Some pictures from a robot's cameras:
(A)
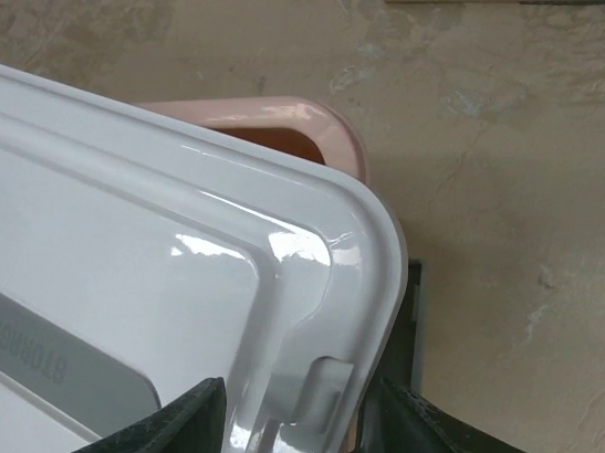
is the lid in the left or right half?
Left.
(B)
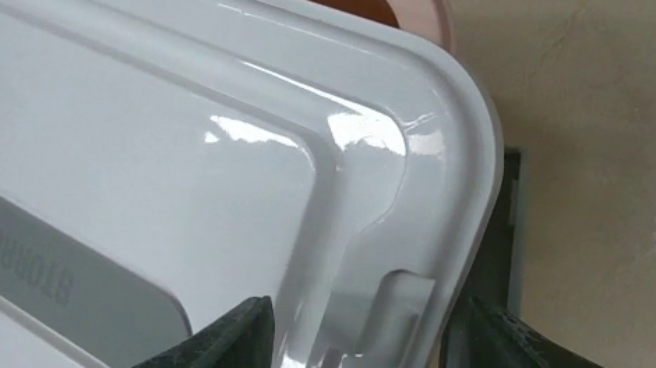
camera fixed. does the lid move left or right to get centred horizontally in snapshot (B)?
Right.
